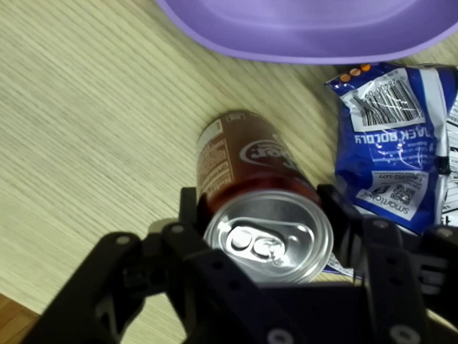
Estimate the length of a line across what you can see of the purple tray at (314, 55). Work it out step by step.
Real size ≈ 13.6 cm
Opposite edges: (184, 32), (452, 32)
Apparent size = 452 - 184 = 268 px
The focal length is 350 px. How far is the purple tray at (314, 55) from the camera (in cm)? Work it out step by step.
Distance from the camera = focal length * real size / apparent size = 350 * 13.6 / 268 = 17.8 cm
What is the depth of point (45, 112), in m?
0.23
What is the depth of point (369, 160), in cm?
21.0
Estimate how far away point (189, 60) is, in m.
0.21
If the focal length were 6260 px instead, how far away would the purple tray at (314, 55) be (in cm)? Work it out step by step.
Distance from the camera = focal length * real size / apparent size = 6260 * 13.6 / 268 = 317.7 cm
